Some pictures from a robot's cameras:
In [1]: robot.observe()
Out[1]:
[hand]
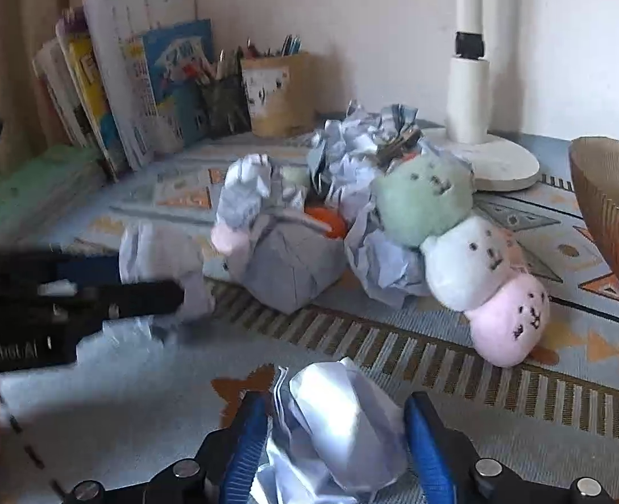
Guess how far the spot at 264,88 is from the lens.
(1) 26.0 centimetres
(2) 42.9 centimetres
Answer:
(2) 42.9 centimetres
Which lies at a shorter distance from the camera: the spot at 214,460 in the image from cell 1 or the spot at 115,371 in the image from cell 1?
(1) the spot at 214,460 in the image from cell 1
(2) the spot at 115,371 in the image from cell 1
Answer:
(1) the spot at 214,460 in the image from cell 1
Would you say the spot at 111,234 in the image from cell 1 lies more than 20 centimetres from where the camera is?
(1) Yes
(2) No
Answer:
(1) Yes
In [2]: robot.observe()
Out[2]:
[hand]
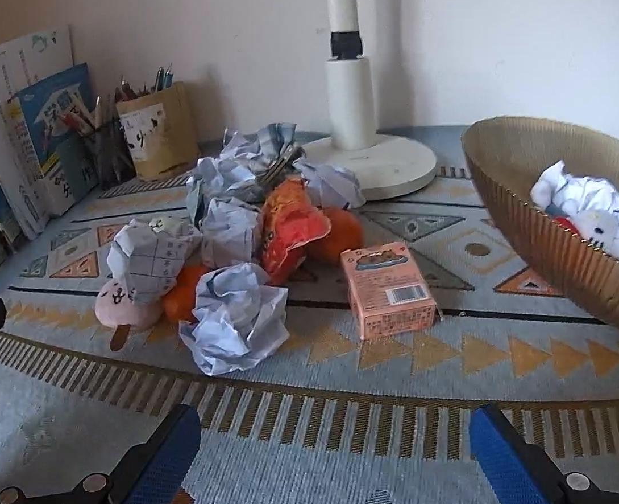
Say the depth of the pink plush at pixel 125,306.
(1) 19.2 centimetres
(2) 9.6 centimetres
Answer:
(1) 19.2 centimetres
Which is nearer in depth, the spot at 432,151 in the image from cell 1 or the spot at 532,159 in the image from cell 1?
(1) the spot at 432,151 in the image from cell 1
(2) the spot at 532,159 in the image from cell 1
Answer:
(1) the spot at 432,151 in the image from cell 1
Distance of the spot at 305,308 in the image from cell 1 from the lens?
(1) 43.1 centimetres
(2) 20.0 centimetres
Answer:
(2) 20.0 centimetres
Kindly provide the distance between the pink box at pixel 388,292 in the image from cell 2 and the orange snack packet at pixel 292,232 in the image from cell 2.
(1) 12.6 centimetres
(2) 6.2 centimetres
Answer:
(2) 6.2 centimetres
